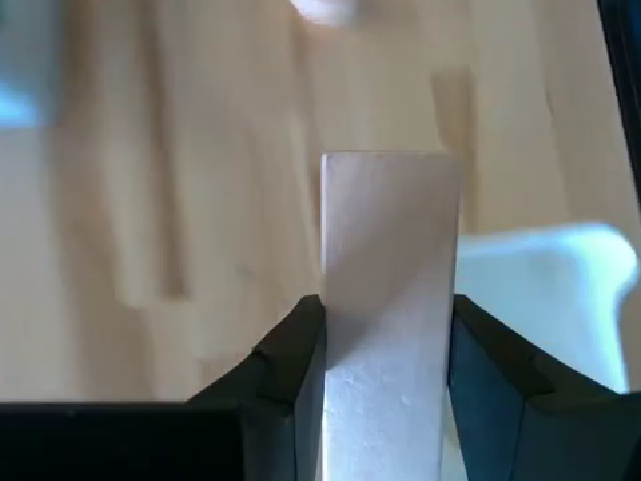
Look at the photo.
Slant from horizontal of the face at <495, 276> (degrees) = 0
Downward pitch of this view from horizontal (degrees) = 86
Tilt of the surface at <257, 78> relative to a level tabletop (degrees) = 0
